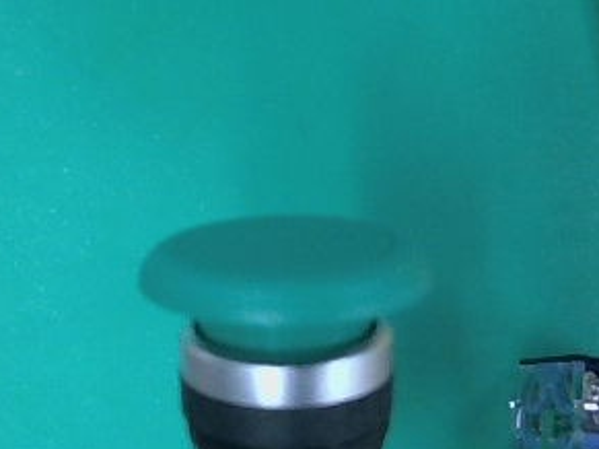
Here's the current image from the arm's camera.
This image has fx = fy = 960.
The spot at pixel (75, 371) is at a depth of 9 inches.
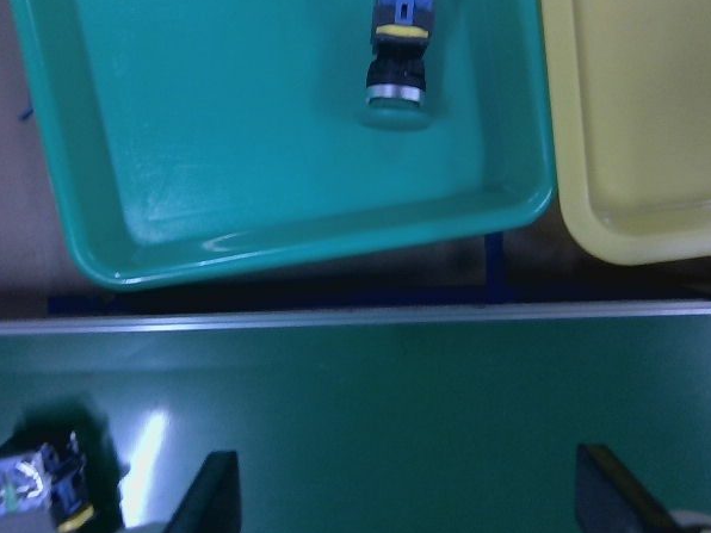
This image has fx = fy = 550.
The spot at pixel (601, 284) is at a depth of 12 inches.
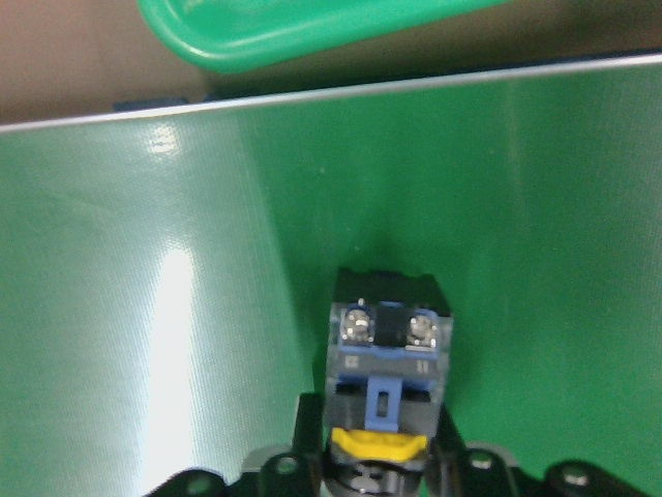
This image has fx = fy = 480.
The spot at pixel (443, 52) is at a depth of 7 inches.
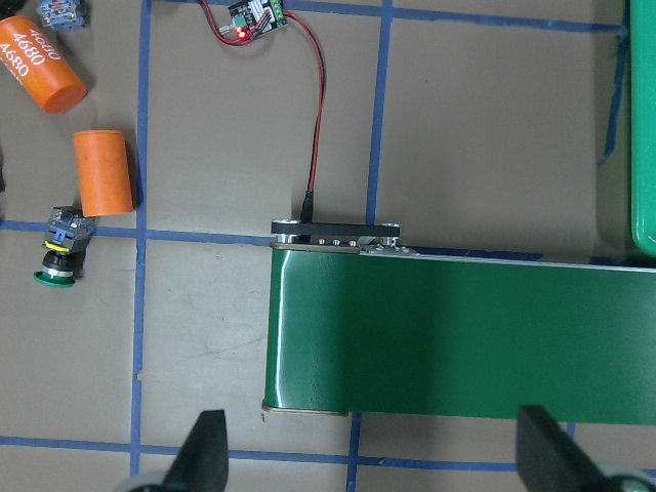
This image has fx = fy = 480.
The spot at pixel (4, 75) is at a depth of 19 inches.
